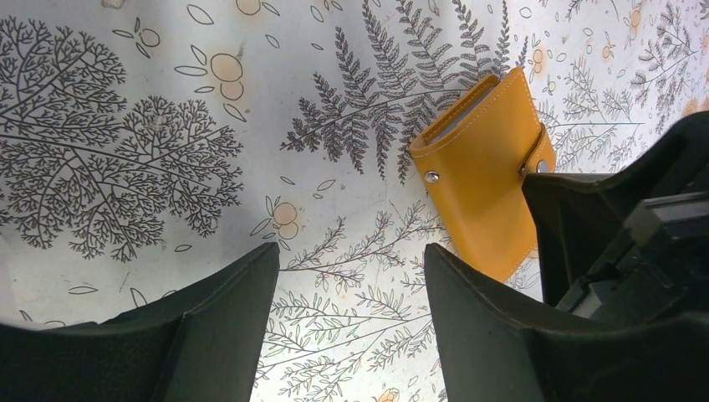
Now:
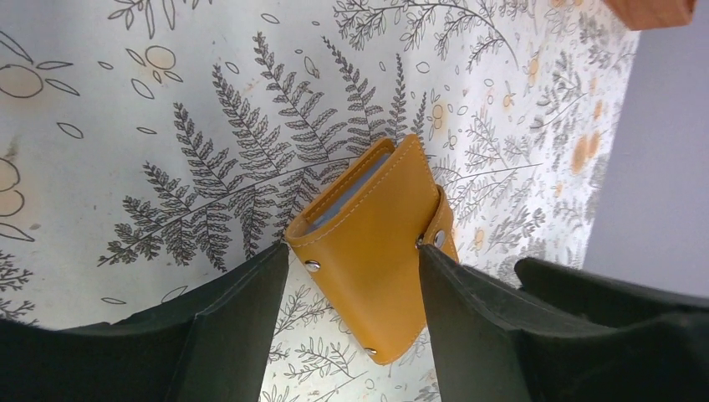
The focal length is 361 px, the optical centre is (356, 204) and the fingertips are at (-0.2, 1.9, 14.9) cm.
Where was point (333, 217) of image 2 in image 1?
[446, 135]
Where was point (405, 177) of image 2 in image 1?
[510, 106]
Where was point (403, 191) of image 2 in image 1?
[508, 121]
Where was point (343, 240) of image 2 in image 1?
[454, 160]
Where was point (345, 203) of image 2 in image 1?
[456, 125]
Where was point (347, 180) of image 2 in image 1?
[458, 108]
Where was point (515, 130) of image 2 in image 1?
[615, 83]
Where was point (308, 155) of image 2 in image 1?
[428, 82]
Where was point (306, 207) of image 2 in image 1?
[425, 128]
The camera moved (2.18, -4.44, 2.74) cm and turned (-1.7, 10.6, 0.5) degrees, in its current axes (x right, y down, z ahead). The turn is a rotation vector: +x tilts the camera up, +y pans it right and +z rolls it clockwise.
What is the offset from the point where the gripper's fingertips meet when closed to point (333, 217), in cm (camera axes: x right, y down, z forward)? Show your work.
Match in image 1: (446, 135)
Lens distortion: small
Corrected for the turn = (446, 135) rotated by (1.7, -10.6, -0.5) degrees = (377, 125)
Parallax in y = 125 - 217 = -92 px
Pixels from centre = 125 - 204 = -79 px
Depth = (focal length * move down - pixels from centre * move ahead) / parallax = (361 * (-4.44) - (-79) * 2.74) / (-92) = (-1602.84 - (-216.46)) / (-92) = -1386.38 / (-92) = 15.1 cm
Right of the camera = (x - centre x) * depth / focal length = (333 - 356) * 15.1 / 361 = -1.0 cm
Down from the camera = (y - centre y) * depth / focal length = (217 - 204) * 15.1 / 361 = 0.5 cm
Offset = (right, down, depth) - fingertips = (-1.0, 0.5, 15.1) - (-0.2, 1.9, 14.9) = (-0.8, -1.4, 0.2) cm
Between the fingers? maybe
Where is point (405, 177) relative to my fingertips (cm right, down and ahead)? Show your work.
Match in image 1: (510, 106)
Lens distortion: small
Corrected for the turn = (510, 106) rotated by (1.7, -10.6, -0.5) degrees = (436, 99)
Parallax in y = 99 - 177 = -78 px
Pixels from centre = 99 - 204 = -105 px
Depth = (focal length * move down - pixels from centre * move ahead) / parallax = (361 * (-4.44) - (-105) * 2.74) / (-78) = (-1602.84 - (-287.7)) / (-78) = -1315.14 / (-78) = 16.9 cm
Right of the camera = (x - centre x) * depth / focal length = (405 - 356) * 16.9 / 361 = 2.3 cm
Down from the camera = (y - centre y) * depth / focal length = (177 - 204) * 16.9 / 361 = -1.3 cm
Offset = (right, down, depth) - fingertips = (2.3, -1.3, 16.9) - (-0.2, 1.9, 14.9) = (2.5, -3.2, 2.0) cm
Between the fingers? no
